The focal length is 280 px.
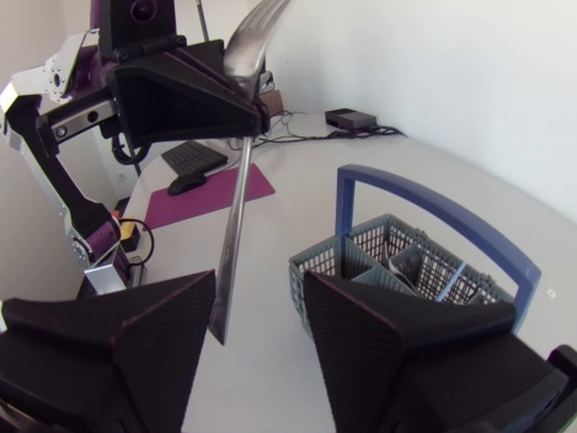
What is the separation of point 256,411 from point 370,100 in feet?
3.721

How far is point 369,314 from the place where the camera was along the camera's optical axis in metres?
0.071

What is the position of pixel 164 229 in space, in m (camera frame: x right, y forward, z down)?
(-0.297, 0.625, 0.033)

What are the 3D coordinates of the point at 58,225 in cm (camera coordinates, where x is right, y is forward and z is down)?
(-145.1, 133.8, 7.9)

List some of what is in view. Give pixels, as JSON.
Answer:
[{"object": "fork", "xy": [238, 207]}, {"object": "grey mesh basket", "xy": [325, 268]}]

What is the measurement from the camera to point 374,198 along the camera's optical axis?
613 millimetres

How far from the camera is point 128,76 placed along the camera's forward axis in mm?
110

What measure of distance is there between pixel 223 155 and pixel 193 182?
0.671ft

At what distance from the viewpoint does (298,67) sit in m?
1.601

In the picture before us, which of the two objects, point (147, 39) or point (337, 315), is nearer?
point (337, 315)

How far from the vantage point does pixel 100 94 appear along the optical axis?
0.120 m

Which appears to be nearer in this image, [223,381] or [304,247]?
[223,381]

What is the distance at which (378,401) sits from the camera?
60 mm

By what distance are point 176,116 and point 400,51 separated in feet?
3.110

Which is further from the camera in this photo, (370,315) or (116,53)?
(116,53)

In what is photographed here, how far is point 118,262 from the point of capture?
1.286 feet

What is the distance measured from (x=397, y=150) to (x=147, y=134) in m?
0.848

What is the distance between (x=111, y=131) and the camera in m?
0.136
